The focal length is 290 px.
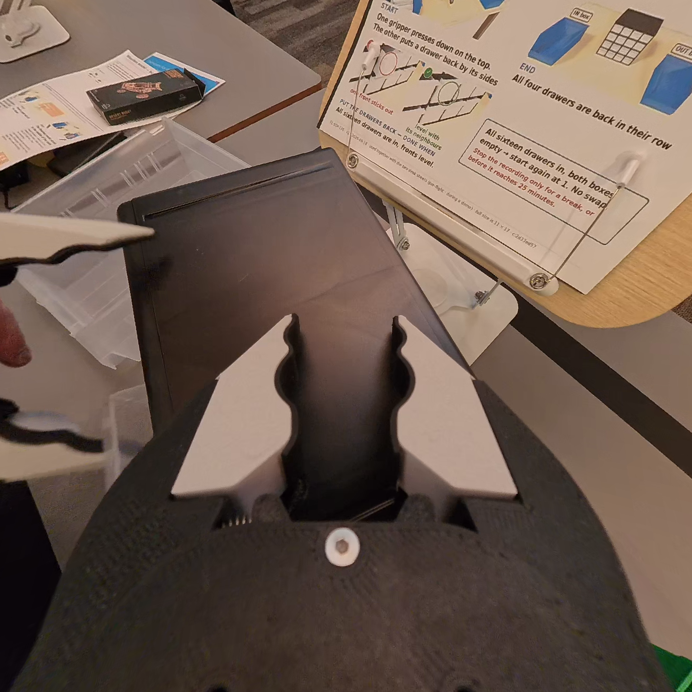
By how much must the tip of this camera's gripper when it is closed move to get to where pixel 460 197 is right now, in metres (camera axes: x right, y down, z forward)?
(0.095, -0.109, 0.089)

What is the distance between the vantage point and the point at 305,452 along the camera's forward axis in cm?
13.5

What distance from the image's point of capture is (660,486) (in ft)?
1.05

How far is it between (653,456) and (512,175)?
1.169 ft

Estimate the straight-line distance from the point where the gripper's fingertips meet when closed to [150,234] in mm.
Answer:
127

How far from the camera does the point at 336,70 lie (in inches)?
10.79

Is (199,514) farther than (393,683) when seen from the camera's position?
Yes

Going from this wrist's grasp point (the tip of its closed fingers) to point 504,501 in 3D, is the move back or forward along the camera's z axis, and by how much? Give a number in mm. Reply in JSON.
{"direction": "back", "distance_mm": 92}

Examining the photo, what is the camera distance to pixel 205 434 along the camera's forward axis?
0.07 metres

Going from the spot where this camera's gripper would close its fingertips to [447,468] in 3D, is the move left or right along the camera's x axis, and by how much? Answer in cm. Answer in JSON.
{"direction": "right", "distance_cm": 2.3}

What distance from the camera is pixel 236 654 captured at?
3.9 cm

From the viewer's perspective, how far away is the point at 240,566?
1.84 inches

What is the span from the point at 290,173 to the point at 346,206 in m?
0.05

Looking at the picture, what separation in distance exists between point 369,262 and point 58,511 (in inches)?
16.73

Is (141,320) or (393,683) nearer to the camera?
(393,683)

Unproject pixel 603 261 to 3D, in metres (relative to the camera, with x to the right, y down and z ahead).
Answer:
(0.184, -0.060, 0.207)

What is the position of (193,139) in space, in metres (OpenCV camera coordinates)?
(-0.213, -0.289, 0.406)

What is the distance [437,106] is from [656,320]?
0.41 m

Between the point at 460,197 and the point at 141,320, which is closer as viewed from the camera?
the point at 141,320

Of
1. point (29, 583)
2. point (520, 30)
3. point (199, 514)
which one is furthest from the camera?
point (29, 583)

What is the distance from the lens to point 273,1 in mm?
2181

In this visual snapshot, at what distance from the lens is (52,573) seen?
0.30 m

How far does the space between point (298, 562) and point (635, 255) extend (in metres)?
0.28

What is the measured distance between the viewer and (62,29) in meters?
0.70

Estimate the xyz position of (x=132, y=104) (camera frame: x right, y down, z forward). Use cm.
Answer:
(-38.9, -44.1, 52.9)

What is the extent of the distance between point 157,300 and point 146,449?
0.419ft

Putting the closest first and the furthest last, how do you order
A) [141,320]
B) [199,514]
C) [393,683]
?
[393,683]
[199,514]
[141,320]
